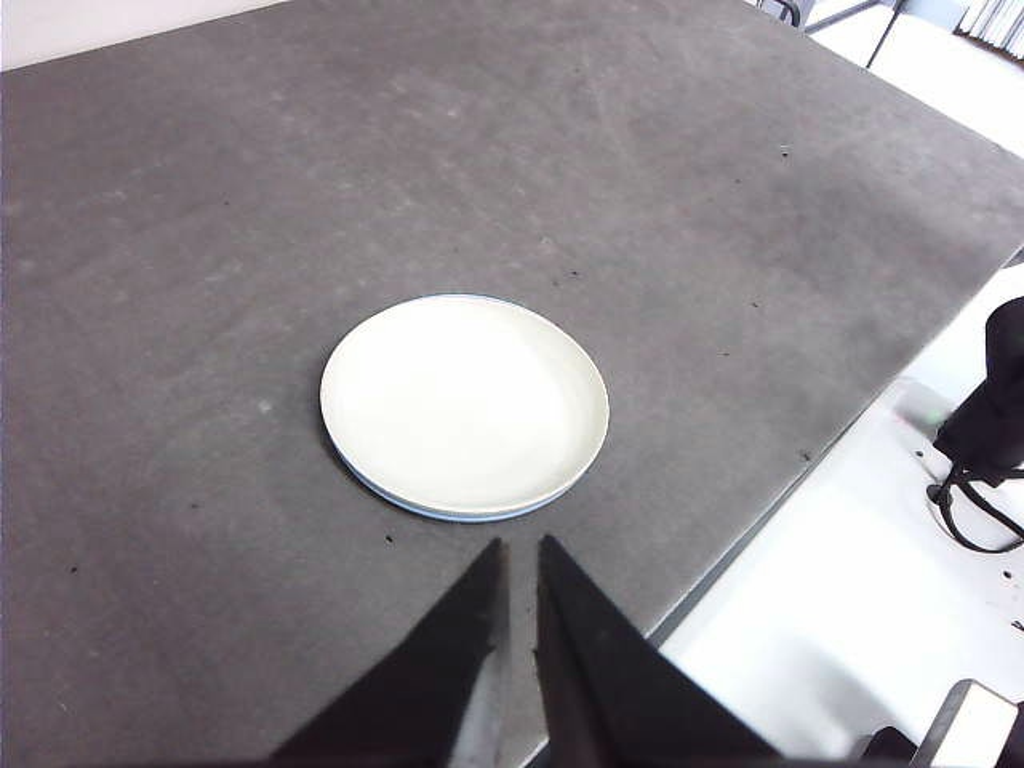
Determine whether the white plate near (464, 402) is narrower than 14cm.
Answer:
No.
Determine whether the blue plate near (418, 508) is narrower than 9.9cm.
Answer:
No.
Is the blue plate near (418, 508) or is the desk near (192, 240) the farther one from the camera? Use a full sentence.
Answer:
Depth comparison of the blue plate near (418, 508) and the desk: the farther is the desk.
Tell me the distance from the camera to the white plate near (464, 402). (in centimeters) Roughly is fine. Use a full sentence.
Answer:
The estimated depth of the white plate near (464, 402) from the camera is 54cm.
